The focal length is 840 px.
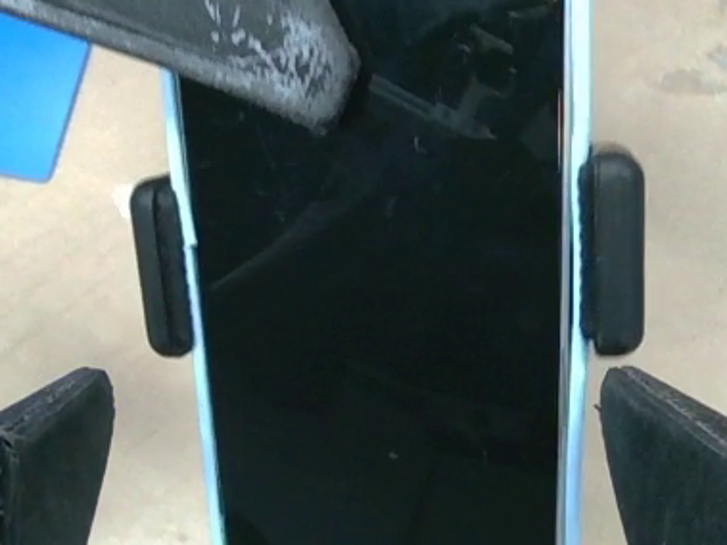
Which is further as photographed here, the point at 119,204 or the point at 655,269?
the point at 119,204

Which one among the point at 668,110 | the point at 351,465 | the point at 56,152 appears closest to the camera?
the point at 351,465

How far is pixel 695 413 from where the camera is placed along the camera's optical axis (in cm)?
11.5

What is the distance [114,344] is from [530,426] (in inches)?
11.35

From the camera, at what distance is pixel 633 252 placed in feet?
0.476

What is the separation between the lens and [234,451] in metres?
0.170

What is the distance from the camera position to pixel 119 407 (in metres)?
0.393

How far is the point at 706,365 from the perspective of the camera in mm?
366

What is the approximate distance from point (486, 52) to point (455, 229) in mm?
31

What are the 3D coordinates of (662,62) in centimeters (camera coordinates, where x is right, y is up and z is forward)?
(14.4, 10.1, 40.3)

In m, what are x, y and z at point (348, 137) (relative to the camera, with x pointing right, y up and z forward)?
(-0.003, 0.024, 0.151)

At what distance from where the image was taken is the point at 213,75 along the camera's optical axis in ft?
0.459

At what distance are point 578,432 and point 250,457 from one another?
6.6 cm

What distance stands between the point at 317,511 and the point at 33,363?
28.0 cm

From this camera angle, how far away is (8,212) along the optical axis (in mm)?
426

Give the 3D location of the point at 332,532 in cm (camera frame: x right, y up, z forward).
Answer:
(-0.6, -5.3, 16.9)

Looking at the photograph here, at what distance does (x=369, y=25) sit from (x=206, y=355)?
71 millimetres

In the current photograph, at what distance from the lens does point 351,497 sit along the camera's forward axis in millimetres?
167

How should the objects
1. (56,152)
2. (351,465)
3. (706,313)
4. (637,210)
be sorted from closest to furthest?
(637,210) → (351,465) → (706,313) → (56,152)

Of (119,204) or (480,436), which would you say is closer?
(480,436)

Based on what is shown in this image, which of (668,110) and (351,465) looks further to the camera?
(668,110)

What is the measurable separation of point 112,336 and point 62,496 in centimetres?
28.9

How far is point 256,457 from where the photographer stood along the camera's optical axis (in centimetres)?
16.9
